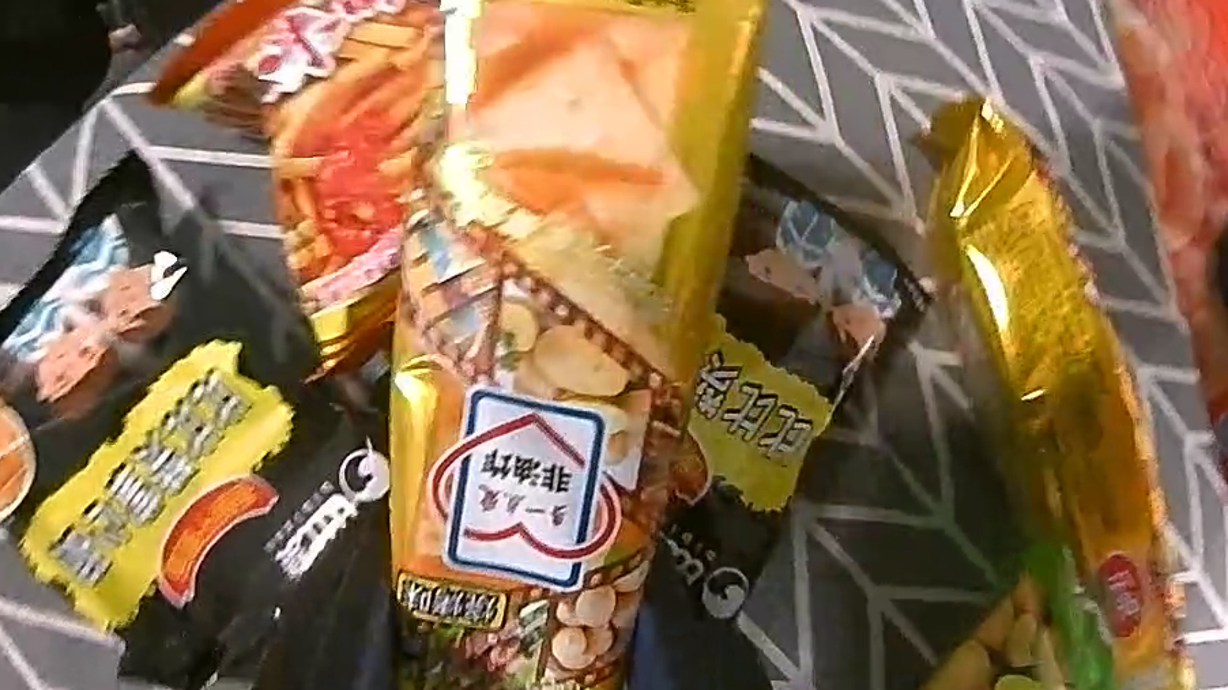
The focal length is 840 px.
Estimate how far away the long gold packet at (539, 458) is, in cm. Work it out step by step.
Actual span ≈ 3.5 cm
Edge pixels: (391, 439), (670, 476)
Span in the image = √((670 − 391)² + (476 − 439)²) = 281 px
Distance from the camera = focal length × actual span ÷ span in the image = 840 × 3.5 ÷ 281 = 10.5 cm
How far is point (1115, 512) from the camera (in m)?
0.144
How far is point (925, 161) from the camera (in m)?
0.203
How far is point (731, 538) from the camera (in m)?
0.153
